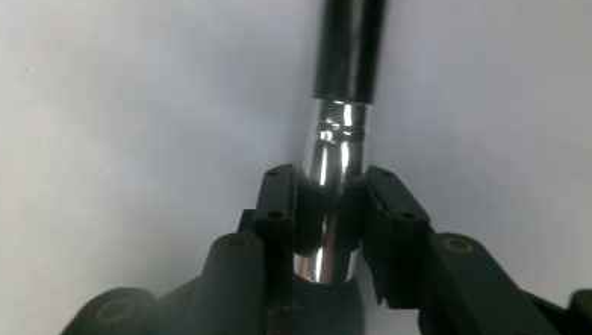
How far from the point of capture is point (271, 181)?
8.2cm

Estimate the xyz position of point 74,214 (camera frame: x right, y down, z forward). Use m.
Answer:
(-0.077, 0.016, 0.114)

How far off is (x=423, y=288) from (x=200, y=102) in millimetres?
80

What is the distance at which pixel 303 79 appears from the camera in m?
0.10

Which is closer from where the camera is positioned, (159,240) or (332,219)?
(332,219)

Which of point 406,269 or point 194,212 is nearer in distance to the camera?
point 406,269

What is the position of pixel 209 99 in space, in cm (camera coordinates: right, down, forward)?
(-2.6, -2.1, 10.1)

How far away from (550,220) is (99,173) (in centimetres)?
15.1

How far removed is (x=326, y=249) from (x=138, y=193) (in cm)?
6.9

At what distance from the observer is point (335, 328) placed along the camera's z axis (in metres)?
0.12

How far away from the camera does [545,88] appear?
0.319ft

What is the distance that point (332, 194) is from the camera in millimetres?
77

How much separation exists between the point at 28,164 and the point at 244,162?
7.3cm

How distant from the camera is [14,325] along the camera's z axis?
5.01 inches

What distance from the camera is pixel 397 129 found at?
102 millimetres

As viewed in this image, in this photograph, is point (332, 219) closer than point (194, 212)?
Yes

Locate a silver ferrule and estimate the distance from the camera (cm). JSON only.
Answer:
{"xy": [333, 135], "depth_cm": 7.4}

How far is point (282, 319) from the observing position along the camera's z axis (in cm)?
12.1
